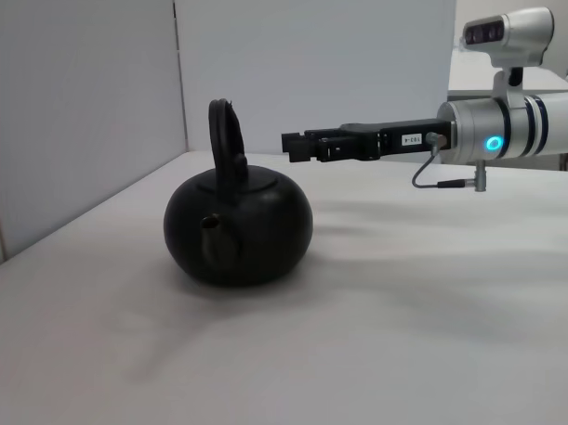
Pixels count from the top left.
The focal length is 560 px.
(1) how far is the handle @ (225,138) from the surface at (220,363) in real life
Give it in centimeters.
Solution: 17.9 cm
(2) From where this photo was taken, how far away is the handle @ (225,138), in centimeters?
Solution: 46.2 cm
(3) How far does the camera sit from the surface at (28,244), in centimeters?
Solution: 58.4 cm
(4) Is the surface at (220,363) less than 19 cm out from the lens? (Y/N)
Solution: N
